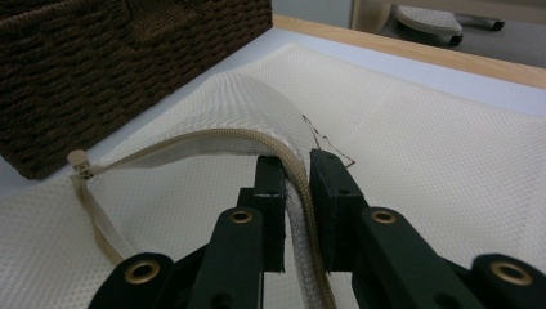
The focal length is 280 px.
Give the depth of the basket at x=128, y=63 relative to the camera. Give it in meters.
0.272
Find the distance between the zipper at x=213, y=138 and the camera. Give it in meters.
0.125
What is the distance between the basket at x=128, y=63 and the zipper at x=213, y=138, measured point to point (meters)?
0.203
